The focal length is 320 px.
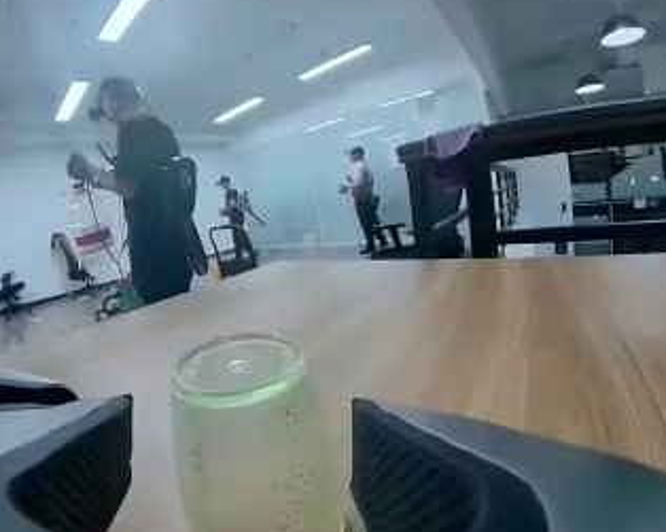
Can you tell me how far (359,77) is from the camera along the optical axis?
16.662ft

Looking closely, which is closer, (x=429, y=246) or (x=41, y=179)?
(x=429, y=246)

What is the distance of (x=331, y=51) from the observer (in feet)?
15.135

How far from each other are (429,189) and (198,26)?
14.320 feet

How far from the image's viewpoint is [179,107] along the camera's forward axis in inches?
192.17

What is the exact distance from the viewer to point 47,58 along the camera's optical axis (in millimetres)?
2484

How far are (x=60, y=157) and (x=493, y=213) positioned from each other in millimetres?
6164

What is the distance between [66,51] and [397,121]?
4.962 metres

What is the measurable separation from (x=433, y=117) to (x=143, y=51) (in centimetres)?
446.2

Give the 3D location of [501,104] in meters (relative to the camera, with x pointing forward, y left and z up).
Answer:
(5.187, -3.053, 2.686)

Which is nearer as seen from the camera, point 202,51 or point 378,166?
point 202,51

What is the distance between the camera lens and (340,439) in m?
0.222

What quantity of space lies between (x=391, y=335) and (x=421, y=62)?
5.605 m

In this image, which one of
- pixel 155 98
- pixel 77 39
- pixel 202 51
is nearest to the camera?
pixel 77 39

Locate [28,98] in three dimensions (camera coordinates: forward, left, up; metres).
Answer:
(3.002, 4.431, 2.601)

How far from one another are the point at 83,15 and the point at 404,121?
15.502 feet

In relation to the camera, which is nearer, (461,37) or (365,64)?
(461,37)

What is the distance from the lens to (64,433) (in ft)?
0.172

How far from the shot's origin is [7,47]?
1.940m

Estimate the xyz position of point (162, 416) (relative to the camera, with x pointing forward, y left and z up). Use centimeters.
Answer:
(24.6, 14.7, -14.1)

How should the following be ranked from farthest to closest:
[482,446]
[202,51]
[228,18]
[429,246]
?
[202,51]
[228,18]
[429,246]
[482,446]

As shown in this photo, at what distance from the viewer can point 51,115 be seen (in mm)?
3571

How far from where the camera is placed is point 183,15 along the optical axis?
3042mm
